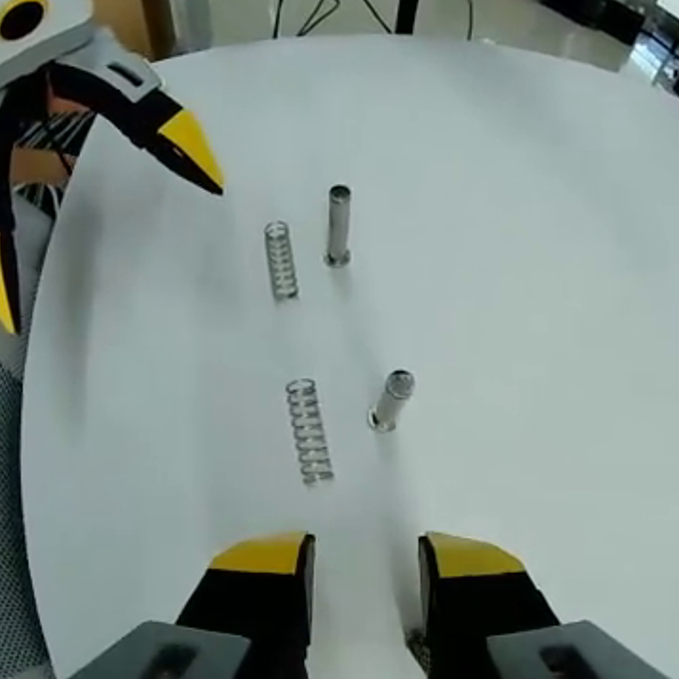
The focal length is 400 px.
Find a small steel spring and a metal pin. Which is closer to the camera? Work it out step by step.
Small steel spring: pixel (303, 392), depth ≈ 21.7 cm
Metal pin: pixel (400, 383), depth ≈ 16.0 cm
Depths: 16.0 < 21.7
Closer: metal pin
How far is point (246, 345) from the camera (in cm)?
22.7
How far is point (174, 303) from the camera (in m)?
0.23
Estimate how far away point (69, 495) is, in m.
0.18
